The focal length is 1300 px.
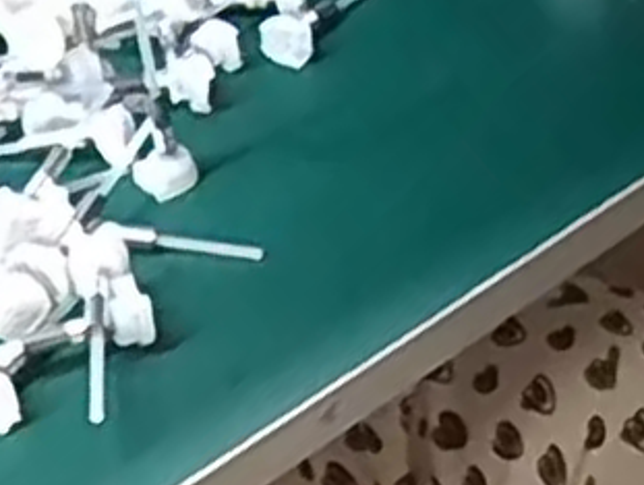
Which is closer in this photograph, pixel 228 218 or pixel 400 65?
pixel 228 218

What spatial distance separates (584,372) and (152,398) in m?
0.27

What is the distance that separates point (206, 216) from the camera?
40.6 centimetres

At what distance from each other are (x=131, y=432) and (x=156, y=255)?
0.207ft

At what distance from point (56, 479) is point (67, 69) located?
0.515 feet

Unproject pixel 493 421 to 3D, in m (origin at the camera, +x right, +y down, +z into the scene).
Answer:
(0.077, 0.080, 0.576)

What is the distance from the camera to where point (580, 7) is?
1.618 feet

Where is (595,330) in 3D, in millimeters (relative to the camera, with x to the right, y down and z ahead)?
(122, 39, 574)

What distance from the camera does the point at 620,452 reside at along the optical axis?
1.778 ft

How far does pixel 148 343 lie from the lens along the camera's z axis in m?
0.36

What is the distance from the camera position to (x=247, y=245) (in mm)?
393

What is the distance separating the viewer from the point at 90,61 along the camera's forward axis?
438 mm

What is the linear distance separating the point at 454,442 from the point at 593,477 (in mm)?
73

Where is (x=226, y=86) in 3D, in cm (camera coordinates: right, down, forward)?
(-3.3, -5.4, 45.7)

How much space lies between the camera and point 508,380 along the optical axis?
22.75 inches

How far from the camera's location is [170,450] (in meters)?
0.34

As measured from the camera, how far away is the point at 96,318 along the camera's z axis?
1.155ft

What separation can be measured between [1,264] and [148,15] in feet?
0.43

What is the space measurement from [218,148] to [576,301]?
231 mm
